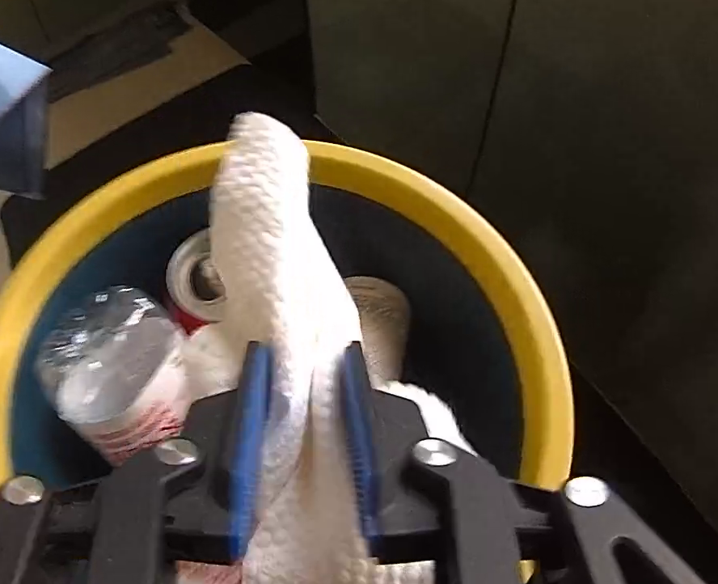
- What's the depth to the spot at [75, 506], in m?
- ~0.065 meters
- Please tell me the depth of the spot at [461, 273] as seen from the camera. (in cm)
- ~20.2 centimeters
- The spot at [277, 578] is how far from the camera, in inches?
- ~3.8 inches
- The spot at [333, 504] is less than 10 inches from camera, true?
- yes
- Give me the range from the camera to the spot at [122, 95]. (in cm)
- ~115.6 centimeters
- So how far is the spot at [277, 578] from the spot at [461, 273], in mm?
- ~140 millimeters
